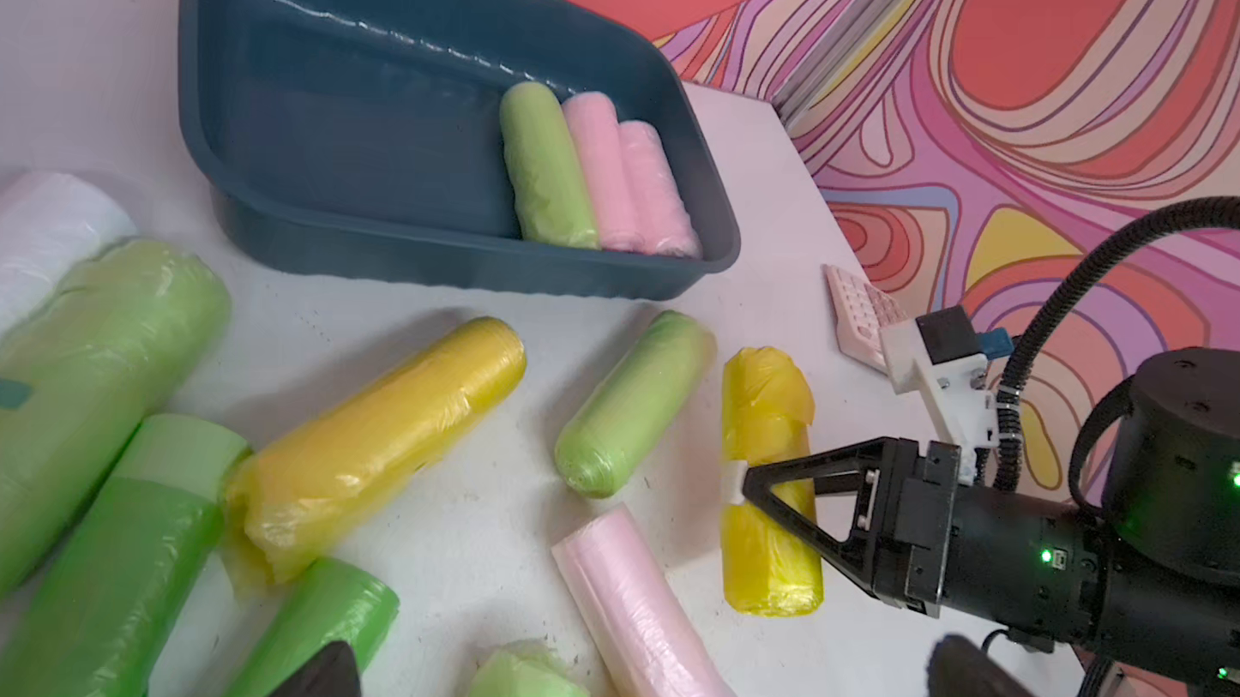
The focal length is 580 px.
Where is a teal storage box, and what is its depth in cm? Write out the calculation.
Pixel: (364, 67)
Edge pixels: (177, 68), (694, 113)
Size in the image = √((694 - 177)² + (113 - 68)²) = 519 px
True size ≈ 36.6 cm
Distance from the camera = focal length · true size / size in the image = 580 · 36.6 / 519 = 40.9 cm
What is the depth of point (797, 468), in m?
0.30
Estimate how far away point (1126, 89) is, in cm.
54.3
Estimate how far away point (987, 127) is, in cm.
64.0
